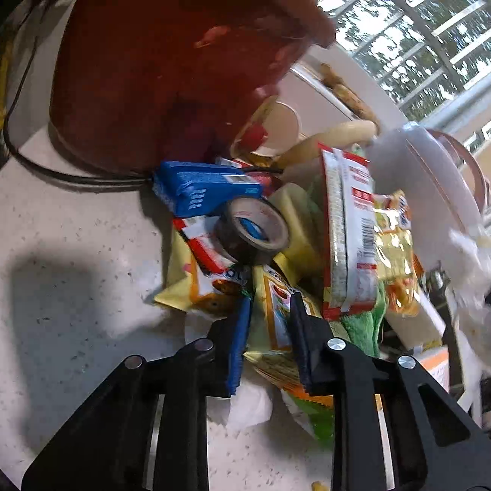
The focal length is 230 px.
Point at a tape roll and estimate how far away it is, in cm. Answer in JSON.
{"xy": [251, 229], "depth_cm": 14.9}
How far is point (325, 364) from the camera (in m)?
0.07
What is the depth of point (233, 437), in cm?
11.3
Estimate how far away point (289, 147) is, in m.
0.27
